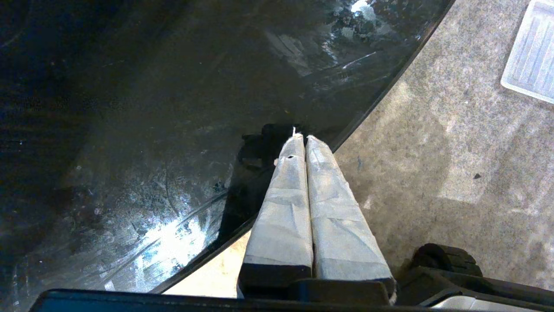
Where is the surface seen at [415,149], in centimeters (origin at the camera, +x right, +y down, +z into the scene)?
(28.6, -2.5, 57.8)

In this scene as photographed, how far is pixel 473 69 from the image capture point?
56.7cm

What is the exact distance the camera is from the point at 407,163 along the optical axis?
58.0 centimetres

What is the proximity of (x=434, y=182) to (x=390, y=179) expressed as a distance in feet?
0.312

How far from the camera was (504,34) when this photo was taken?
56.3cm

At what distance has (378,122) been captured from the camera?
573 millimetres

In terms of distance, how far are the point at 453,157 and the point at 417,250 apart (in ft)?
0.686

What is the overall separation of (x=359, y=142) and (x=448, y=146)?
0.613 feet

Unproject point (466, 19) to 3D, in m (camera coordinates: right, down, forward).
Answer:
(0.385, -0.289, 0.560)

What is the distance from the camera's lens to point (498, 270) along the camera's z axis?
59.6 cm

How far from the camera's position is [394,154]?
578 millimetres

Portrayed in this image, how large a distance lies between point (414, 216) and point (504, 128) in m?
0.261

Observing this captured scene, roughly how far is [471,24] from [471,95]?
0.144 m

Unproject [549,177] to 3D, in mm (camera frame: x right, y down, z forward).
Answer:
(574, 33, 584)

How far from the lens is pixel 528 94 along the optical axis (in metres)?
0.571

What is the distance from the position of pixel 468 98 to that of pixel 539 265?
15.46 inches

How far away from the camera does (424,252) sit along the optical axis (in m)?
0.558

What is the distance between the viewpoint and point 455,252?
50.6 centimetres
